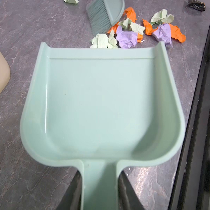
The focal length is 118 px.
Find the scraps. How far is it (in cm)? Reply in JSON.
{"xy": [126, 36], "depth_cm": 36.0}
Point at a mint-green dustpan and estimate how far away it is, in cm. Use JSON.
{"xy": [101, 101], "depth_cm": 13.0}
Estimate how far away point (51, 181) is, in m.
0.20
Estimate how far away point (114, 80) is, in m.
0.14
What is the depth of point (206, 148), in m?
0.25
